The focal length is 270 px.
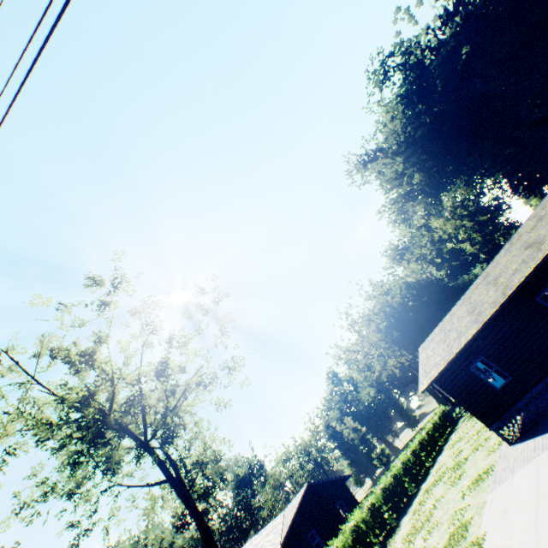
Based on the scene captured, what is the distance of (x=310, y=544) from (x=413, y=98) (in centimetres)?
5001

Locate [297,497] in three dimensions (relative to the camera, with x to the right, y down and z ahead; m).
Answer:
(2.52, 23.91, 29.38)

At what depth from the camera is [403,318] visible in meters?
40.5

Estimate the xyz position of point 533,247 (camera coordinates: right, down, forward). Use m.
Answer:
(13.72, -1.38, 14.47)

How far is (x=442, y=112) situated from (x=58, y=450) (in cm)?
4892

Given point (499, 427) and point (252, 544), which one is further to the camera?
point (252, 544)

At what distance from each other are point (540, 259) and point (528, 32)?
86.9 ft

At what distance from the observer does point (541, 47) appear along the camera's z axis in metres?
25.5

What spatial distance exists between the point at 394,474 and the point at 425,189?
35176 mm

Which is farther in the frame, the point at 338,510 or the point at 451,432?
the point at 451,432

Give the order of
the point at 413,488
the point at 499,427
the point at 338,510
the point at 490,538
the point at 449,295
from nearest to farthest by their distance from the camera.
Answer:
the point at 490,538
the point at 499,427
the point at 413,488
the point at 338,510
the point at 449,295

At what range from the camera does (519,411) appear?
47.2 ft

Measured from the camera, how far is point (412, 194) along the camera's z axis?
41969 mm

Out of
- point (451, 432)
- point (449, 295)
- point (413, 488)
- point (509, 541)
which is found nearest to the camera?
point (509, 541)

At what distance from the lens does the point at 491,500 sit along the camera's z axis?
1158 cm

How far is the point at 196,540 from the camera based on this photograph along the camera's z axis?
7581 cm

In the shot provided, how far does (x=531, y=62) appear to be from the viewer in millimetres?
28547

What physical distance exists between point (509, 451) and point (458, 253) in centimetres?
4499

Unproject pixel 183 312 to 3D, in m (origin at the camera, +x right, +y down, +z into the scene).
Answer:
(-6.26, 2.64, 18.98)

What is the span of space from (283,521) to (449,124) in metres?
47.9

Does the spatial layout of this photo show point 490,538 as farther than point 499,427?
No

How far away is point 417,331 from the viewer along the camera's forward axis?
129 ft

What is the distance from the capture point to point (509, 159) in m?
34.6
